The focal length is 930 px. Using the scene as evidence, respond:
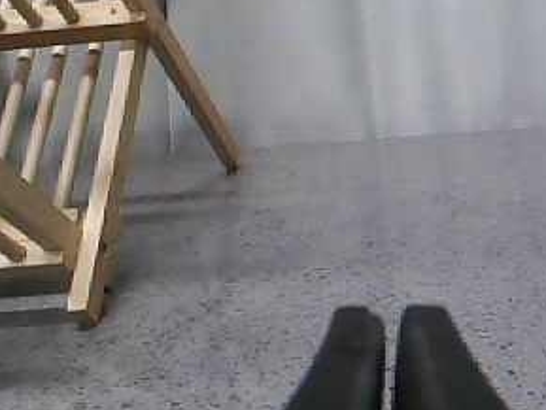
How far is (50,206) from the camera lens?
0.472 metres

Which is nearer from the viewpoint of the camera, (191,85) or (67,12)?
(67,12)

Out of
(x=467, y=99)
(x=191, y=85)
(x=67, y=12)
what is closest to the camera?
(x=67, y=12)

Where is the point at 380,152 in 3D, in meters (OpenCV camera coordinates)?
(0.085, -0.041, 0.736)

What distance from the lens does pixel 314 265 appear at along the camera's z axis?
524 millimetres

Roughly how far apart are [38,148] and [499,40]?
1.230 feet

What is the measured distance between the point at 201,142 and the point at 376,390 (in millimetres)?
730

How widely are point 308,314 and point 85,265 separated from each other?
0.379ft

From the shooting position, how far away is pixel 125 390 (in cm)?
41.9

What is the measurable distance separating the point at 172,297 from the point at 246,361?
0.320ft

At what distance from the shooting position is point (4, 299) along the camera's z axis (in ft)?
1.789

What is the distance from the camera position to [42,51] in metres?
0.641

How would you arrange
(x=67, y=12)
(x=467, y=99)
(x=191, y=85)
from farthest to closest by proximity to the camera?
(x=467, y=99), (x=191, y=85), (x=67, y=12)

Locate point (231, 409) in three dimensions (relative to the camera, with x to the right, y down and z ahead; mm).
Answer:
(-16, 80, 388)

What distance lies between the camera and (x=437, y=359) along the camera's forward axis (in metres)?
0.098

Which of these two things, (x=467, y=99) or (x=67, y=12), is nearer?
(x=67, y=12)

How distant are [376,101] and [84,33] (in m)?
0.303

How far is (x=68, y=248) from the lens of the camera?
48.7cm

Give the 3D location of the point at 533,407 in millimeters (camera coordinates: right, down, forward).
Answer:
(98, 76, 351)

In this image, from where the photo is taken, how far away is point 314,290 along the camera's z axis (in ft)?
1.612

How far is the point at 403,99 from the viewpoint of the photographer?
0.782 metres

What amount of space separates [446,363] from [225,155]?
2.064 ft
